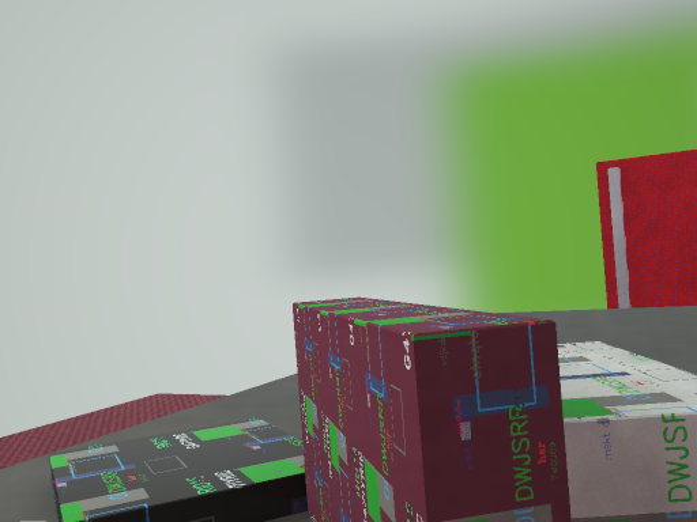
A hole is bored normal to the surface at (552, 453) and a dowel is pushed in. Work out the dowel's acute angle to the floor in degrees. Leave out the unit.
0
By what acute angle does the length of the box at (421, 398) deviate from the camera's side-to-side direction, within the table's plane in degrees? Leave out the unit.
77
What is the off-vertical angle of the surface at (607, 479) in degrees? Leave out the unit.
0
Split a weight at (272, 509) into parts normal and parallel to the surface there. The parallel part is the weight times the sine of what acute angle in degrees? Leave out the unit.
90
